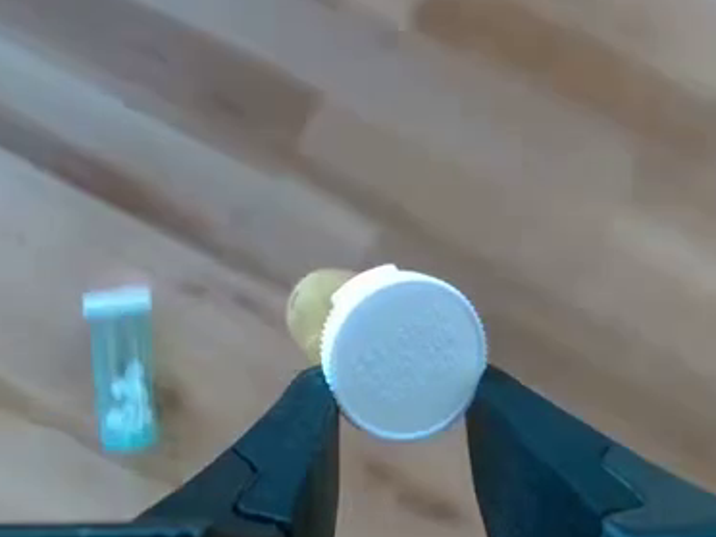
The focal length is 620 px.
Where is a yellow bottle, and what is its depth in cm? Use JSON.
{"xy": [385, 347], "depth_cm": 9.8}
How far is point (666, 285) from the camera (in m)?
0.272
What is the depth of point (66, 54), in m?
0.274
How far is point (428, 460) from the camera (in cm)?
26.5
